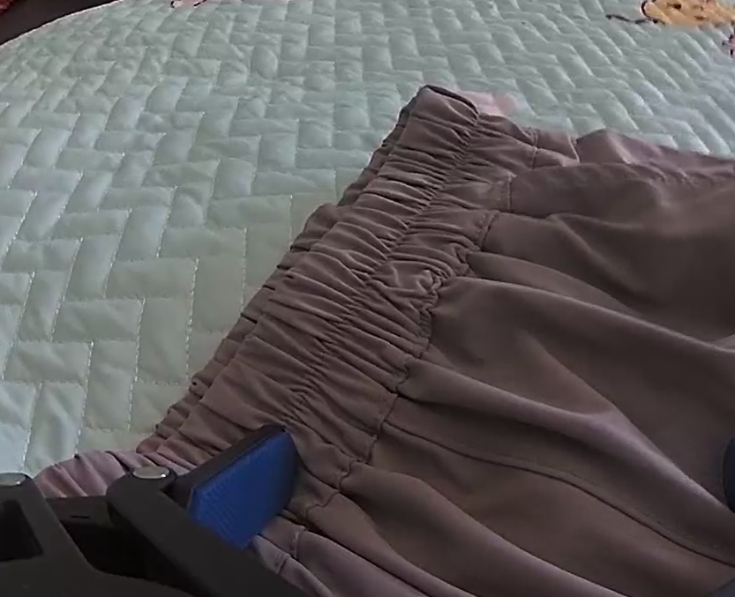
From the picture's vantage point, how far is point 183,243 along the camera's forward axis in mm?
214

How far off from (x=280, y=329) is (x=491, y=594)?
0.278 feet

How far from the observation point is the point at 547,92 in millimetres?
299

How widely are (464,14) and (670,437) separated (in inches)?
12.65

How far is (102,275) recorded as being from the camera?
0.204 m

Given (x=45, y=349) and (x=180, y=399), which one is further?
(x=45, y=349)

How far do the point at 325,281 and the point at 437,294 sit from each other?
3.1 centimetres

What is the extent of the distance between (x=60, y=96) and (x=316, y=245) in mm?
196

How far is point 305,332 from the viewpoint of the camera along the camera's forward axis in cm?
16.4

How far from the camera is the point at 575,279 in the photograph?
167mm

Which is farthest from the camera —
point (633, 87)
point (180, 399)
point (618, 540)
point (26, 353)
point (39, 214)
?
point (633, 87)

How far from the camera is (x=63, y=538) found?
0.075 metres

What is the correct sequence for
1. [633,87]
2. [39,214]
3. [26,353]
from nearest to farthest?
[26,353] → [39,214] → [633,87]

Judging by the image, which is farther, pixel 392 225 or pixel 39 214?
pixel 39 214

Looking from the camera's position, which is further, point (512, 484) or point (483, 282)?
point (483, 282)

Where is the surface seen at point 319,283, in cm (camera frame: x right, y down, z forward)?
(-1.3, -0.4, 17.5)

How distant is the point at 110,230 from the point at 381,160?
0.324ft

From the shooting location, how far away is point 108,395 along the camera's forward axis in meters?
0.167

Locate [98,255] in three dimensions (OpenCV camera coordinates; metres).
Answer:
(-0.092, -0.014, 0.211)

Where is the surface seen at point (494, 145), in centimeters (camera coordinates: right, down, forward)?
(4.2, -5.2, 21.5)

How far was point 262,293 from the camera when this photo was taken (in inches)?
7.17

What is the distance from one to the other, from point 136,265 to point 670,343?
161mm

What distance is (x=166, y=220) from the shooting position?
22.4cm
